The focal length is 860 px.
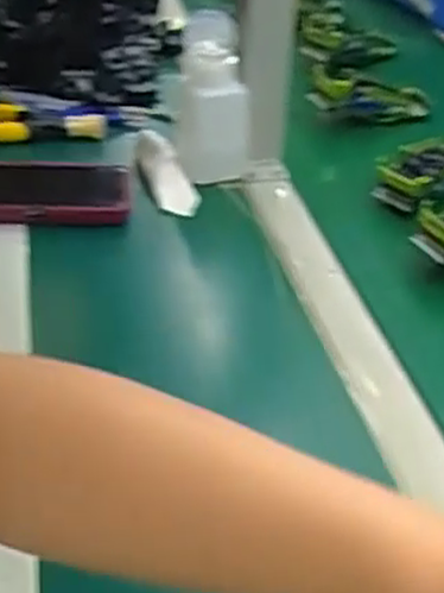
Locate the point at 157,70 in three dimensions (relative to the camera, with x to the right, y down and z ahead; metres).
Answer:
(-0.066, -0.226, 0.923)

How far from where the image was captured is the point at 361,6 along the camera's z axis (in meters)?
1.18

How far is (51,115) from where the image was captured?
2.752ft

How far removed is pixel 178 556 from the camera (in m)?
0.32

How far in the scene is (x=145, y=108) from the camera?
882 mm

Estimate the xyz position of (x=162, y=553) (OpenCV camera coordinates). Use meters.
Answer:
(-0.024, 0.100, 0.324)

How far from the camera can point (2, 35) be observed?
3.105 feet

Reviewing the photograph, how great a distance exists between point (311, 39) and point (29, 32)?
0.31 metres

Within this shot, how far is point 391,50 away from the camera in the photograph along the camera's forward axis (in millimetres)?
1033

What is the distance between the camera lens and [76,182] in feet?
2.50

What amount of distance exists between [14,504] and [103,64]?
0.67m

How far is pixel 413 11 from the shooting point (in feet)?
3.75

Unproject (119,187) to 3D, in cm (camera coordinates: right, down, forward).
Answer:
(-8.7, -9.0, 75.1)

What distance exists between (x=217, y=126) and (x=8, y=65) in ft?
0.94

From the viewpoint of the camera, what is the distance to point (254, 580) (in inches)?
12.51

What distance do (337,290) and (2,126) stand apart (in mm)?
362

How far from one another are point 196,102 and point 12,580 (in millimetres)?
464

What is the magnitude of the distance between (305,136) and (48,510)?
69.2 centimetres
